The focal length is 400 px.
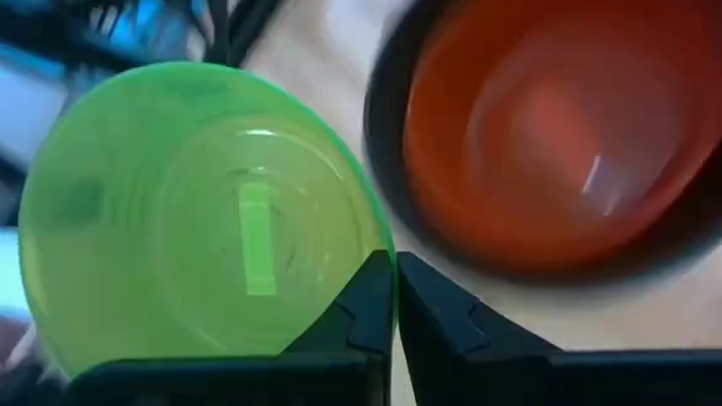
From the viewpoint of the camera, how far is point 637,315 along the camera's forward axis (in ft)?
0.823

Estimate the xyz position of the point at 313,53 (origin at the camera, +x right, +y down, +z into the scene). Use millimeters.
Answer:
(-53, -169, 456)

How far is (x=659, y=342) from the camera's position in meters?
0.242

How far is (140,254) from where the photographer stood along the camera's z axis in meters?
0.135

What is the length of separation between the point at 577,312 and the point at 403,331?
0.227 meters

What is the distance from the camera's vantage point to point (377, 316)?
70 mm

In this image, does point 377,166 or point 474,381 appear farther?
point 377,166

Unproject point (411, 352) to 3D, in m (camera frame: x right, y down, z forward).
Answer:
(0.011, 0.033, 0.089)

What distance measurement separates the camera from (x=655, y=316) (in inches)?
9.65

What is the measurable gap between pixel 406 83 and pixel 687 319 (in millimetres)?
219

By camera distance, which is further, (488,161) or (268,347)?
(488,161)

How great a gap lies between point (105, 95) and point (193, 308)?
71 mm

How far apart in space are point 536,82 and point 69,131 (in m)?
0.186

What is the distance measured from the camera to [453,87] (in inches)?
7.47

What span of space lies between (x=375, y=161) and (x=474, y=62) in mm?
71

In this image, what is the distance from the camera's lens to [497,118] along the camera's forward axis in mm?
197

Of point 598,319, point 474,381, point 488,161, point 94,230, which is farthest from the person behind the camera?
point 598,319

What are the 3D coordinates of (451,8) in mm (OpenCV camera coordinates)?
(39, -83, 171)

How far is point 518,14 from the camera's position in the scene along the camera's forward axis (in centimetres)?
17.8

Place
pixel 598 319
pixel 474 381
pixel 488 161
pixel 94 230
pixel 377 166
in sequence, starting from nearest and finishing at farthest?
pixel 474 381 < pixel 94 230 < pixel 377 166 < pixel 488 161 < pixel 598 319

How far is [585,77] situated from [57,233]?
0.213m

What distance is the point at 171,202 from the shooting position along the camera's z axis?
13.5cm

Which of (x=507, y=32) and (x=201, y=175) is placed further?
(x=507, y=32)
